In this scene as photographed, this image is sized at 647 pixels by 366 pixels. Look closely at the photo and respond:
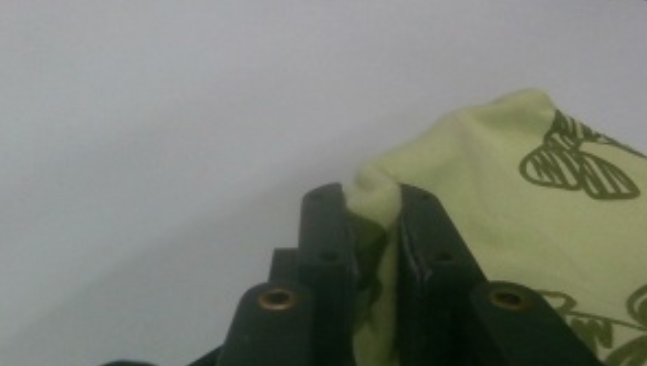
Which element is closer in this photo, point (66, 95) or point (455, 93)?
point (66, 95)

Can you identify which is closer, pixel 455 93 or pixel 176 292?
pixel 176 292

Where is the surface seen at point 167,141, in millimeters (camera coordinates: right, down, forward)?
(-64, -17, 195)

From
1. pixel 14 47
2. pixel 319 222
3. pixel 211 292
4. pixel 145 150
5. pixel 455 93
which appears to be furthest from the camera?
pixel 455 93

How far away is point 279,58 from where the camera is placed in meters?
0.242

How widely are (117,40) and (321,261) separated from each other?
19.6 centimetres

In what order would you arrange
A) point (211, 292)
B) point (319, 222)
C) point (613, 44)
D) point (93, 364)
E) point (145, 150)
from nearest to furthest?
1. point (319, 222)
2. point (93, 364)
3. point (211, 292)
4. point (145, 150)
5. point (613, 44)

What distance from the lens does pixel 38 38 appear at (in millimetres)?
218

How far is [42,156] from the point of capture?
0.588 feet

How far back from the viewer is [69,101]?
0.651 feet

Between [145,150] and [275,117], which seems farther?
[275,117]

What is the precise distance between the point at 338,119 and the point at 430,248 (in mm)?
147

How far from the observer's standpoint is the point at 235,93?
0.220 m

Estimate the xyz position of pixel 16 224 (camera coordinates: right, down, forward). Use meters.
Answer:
(-0.105, 0.014, 0.161)

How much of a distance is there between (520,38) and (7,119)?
281 millimetres

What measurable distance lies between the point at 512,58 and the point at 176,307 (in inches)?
9.33

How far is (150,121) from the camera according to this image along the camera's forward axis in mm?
200

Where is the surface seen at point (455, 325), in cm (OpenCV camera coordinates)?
(2.1, 2.3, 7.7)

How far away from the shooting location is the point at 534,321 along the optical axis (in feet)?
0.215

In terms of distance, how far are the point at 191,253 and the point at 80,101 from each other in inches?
3.45

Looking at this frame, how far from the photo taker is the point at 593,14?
34.0 cm

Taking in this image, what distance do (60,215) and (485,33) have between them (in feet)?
0.832

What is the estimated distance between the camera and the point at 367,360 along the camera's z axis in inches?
3.58
